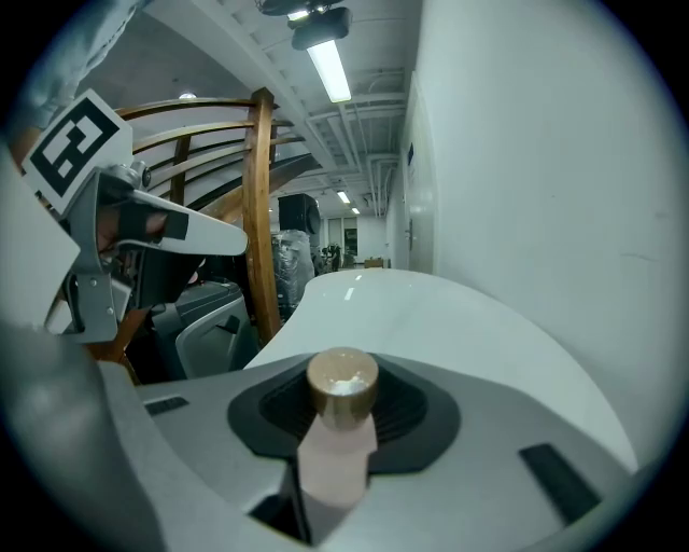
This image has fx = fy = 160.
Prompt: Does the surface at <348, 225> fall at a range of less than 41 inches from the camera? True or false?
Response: False.

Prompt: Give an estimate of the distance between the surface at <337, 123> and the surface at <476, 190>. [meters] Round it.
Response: Somewhere around 1.54 meters.

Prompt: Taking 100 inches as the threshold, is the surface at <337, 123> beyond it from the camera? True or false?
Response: False.

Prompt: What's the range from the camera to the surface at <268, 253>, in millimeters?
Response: That's 1089 millimeters.

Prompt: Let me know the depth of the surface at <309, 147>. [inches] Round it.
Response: Estimated at 61 inches.

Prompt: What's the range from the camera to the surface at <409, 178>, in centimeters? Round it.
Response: It's 125 centimeters away.

